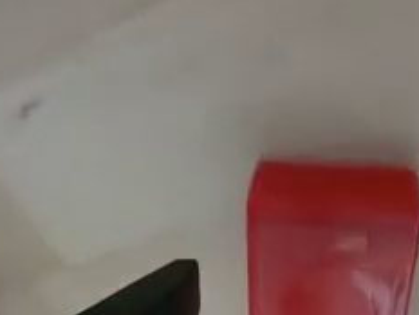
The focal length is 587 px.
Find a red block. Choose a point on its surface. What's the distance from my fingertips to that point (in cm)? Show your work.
Where the fingertips would meet: at (352, 287), depth ≈ 11.0 cm
Red block: at (331, 304), depth ≈ 12.0 cm
Ahead = object depth - fingertip depth = 12.0 - 11.0 = 1.0 cm
Right of the fingertips ≈ -0.3 cm
Down from the fingertips ≈ 0.5 cm
Distance = sqrt(ahead^2 + right^2 + down^2) = sqrt(1.0^2 + (-0.3)^2 + 0.5^2) = 1.2 cm
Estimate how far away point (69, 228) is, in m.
0.14
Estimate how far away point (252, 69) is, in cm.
11.5
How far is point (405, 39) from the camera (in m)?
0.11
